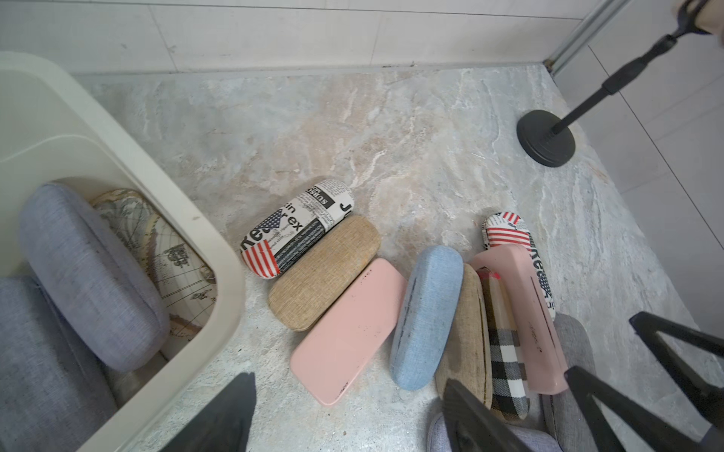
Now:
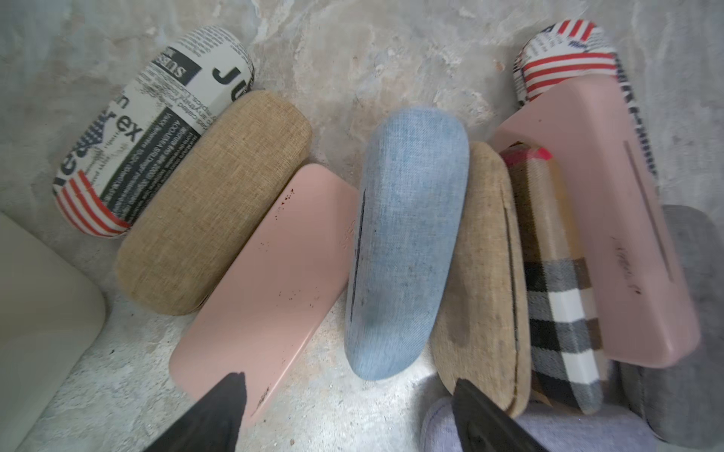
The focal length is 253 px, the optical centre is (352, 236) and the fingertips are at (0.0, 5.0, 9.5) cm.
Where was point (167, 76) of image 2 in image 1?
[317, 202]
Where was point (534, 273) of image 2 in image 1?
[493, 335]
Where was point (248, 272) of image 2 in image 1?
[344, 310]
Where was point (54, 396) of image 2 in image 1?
[197, 375]
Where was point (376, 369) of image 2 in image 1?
[409, 380]
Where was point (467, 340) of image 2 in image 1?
[459, 367]
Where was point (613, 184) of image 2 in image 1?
[527, 296]
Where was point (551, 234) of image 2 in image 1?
[500, 315]
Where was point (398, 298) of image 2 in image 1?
[427, 336]
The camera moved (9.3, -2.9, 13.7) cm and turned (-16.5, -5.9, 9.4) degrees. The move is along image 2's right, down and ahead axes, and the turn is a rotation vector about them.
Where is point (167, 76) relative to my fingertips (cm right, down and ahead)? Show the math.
In image 1: (317, 202)
Lens distortion: small
Corrected for the turn = (317, 202) rotated by (16.5, 5.9, -9.4) degrees = (330, 128)
Parallax in x = 330 - 167 = 163 px
Pixels from centre = 330 - 352 = -22 px
Depth = (focal length * move right - pixels from centre * move ahead) / parallax = (253 * 9.3 - (-22) * 13.7) / 163 = (2352.9 - (-301.4)) / 163 = 2654.3 / 163 = 16.3 cm
Right of the camera: about -11.8 cm
Down from the camera: about -9.7 cm
From the fingertips = (right, down, depth) - fingertips = (-11.8, -9.7, 16.3) - (0.0, 5.0, 9.5) = (-11.8, -14.7, 6.8) cm
Between the fingers? no
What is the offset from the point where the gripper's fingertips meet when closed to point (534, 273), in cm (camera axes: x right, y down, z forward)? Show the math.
In image 1: (493, 335)
Lens distortion: small, but non-square pixels can throw off triangulation
Estimated depth: about 14.7 cm
Right of the camera: about 10.6 cm
Down from the camera: about 2.0 cm
From the fingertips = (right, down, depth) - fingertips = (10.6, 2.0, 14.7) - (0.0, 5.0, 9.5) = (10.6, -3.0, 5.2) cm
Between the fingers? no
